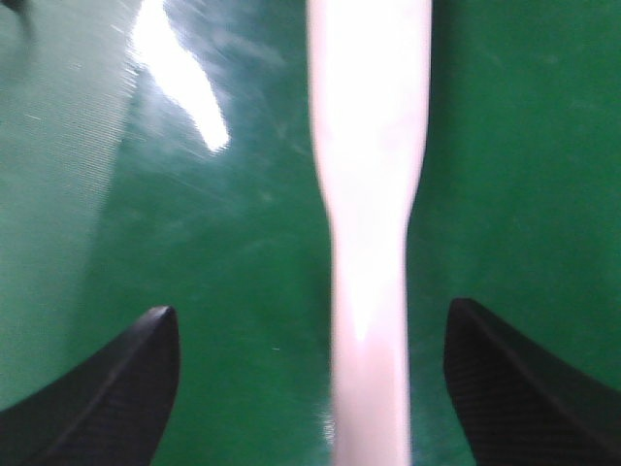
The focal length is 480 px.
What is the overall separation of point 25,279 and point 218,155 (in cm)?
11.4

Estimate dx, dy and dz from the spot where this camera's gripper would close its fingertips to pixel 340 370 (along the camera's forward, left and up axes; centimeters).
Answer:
(5.0, -1.0, -2.4)

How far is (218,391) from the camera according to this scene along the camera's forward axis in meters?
0.242

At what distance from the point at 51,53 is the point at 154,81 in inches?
1.91

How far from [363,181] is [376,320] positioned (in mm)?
49

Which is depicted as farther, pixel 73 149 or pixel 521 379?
pixel 73 149

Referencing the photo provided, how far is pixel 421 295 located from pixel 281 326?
0.227ft

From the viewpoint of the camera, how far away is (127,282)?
9.26 inches

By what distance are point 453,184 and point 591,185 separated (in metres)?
0.062

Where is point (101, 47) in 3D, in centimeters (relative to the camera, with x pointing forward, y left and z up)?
(22.0, 9.5, 7.7)

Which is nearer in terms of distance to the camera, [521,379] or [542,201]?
[521,379]

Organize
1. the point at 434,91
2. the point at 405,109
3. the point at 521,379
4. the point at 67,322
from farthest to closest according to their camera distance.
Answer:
the point at 67,322, the point at 434,91, the point at 405,109, the point at 521,379

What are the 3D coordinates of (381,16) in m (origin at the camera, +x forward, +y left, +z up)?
(0.161, -0.024, 0.067)

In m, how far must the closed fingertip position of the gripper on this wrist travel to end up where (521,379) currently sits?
0.052

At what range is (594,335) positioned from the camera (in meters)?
0.224

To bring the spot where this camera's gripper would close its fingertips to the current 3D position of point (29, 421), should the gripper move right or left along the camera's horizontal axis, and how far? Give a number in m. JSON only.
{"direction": "left", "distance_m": 0.040}

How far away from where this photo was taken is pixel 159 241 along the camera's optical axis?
23.2 cm

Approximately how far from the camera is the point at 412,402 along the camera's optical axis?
23.6 cm

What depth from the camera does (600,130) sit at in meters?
0.218

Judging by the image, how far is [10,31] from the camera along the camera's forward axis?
0.724 feet

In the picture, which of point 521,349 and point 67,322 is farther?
point 67,322

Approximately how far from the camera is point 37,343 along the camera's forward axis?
241mm

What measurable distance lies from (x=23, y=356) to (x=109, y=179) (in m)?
0.102

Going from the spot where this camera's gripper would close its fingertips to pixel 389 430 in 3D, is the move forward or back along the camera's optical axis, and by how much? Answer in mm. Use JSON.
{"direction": "forward", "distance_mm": 47}

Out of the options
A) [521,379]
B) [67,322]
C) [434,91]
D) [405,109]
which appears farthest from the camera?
[67,322]

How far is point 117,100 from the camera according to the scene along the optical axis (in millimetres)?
223

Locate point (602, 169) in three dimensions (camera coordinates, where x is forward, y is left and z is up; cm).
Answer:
(22.0, -13.2, 2.2)
